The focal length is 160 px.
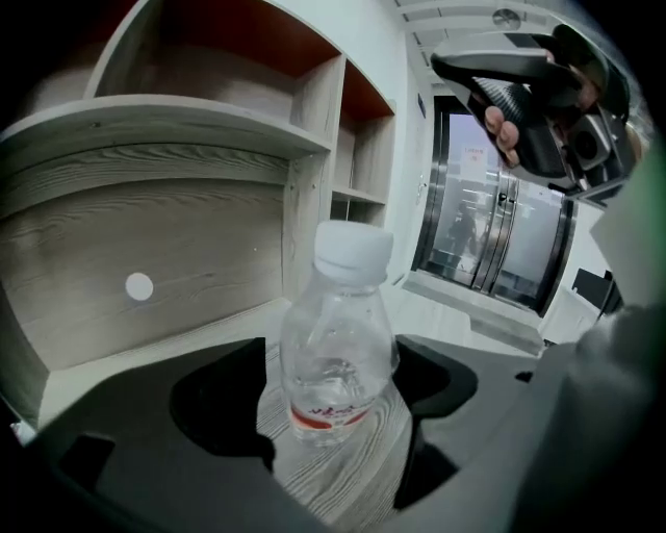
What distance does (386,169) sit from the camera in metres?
0.413

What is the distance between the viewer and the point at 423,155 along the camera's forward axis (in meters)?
1.304

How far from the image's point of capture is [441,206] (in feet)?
5.565

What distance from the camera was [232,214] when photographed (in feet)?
0.845

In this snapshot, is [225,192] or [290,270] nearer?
[225,192]

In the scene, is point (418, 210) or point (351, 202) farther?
point (418, 210)

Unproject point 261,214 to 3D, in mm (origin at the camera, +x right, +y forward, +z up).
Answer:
(-147, 303, 107)

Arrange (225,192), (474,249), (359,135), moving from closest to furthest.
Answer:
1. (225,192)
2. (359,135)
3. (474,249)

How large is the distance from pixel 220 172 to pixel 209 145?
0.049 metres

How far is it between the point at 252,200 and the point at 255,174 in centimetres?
5.1

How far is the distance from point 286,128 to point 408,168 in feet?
3.874

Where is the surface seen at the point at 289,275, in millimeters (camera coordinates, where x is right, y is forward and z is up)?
(-103, 372, -23)

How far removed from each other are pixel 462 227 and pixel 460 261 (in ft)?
1.446

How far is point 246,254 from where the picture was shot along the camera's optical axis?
0.991 feet

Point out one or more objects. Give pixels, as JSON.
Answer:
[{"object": "bottle", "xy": [335, 350]}]

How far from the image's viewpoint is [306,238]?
0.306 m

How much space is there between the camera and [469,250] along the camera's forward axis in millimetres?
1596

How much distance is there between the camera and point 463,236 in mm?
1622
